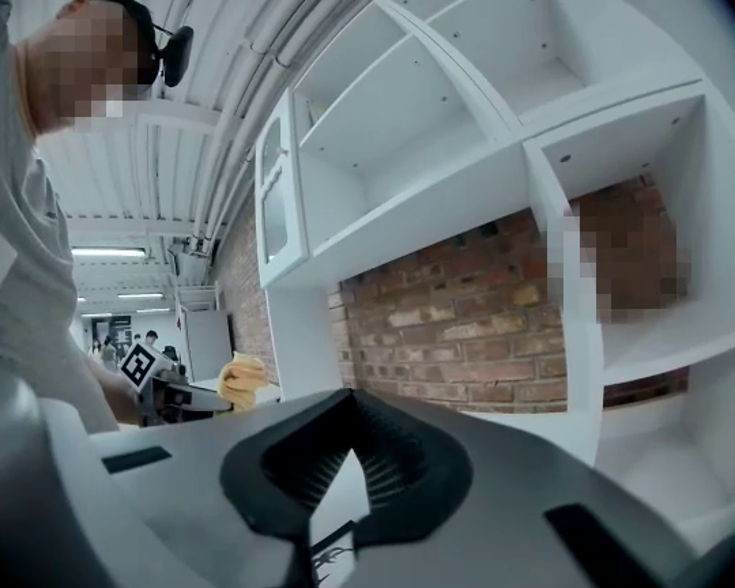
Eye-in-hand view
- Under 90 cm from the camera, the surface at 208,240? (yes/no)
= no
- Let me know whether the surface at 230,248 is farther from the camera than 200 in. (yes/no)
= no
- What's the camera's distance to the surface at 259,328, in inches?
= 59.9
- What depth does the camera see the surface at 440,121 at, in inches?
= 16.8
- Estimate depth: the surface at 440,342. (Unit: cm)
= 56.0
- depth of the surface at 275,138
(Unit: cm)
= 55.7
